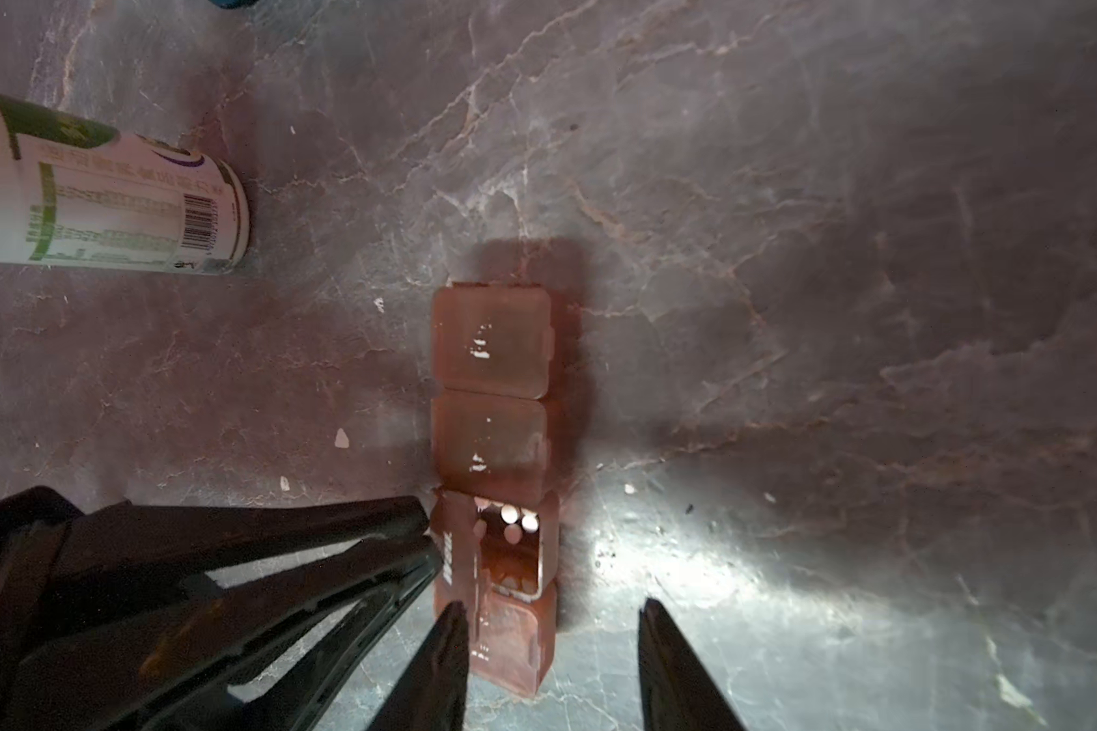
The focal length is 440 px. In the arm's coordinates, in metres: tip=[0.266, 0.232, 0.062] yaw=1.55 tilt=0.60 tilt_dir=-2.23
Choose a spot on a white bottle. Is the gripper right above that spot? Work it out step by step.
White bottle: pixel (57, 191)
Going straight down, the gripper lands at: (619, 534)
Gap right in the image ≈ -0.165 m
Gap up in the image ≈ 0.103 m
Image right, in the arm's axes = (cos(yaw), sin(yaw)) = (cos(1.55), sin(1.55)) = (0.021, 1.000)
Image up, in the arm's axes = (-sin(yaw), cos(yaw)) = (-1.000, 0.021)
Move = gap right * image right + gap up * image up = -0.165 * (0.021, 1.000) + 0.103 * (-1.000, 0.021) = (-0.106, -0.163) m
New position = tip + move = (0.266, 0.232) + (-0.106, -0.163) = (0.160, 0.069) m
Length of the move = sqrt((-0.106)^2 + (-0.163)^2) = 0.194 m
Lined up (within 0.02 m)? 0.194 >= 0.02, so no
